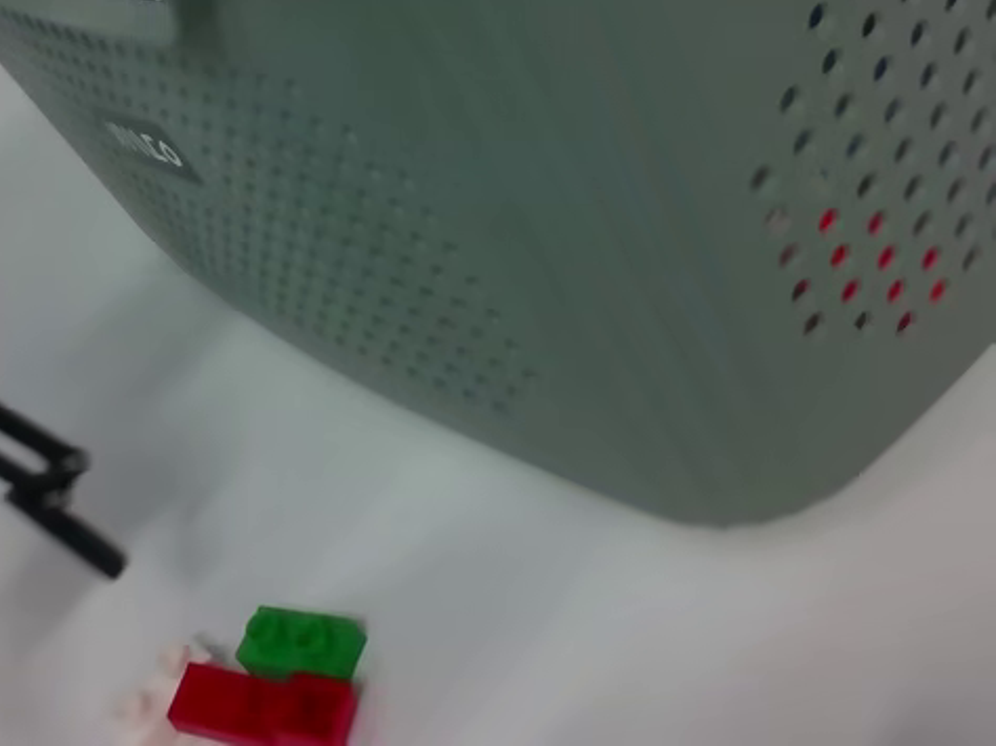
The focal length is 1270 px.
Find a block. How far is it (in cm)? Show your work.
Location: (278, 673)
Edge pixels: (242, 638), (359, 653)
Apparent size = √((359 − 242)² + (653 − 638)²) = 118 px
Physical size ≈ 3.3 cm
Distance = focal length × physical size ÷ apparent size = 1270 × 3.3 ÷ 118 = 35.5 cm
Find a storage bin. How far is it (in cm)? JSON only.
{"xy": [492, 160], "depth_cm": 22.1}
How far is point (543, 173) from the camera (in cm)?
21.9
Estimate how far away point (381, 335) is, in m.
0.324
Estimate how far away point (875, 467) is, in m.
0.298
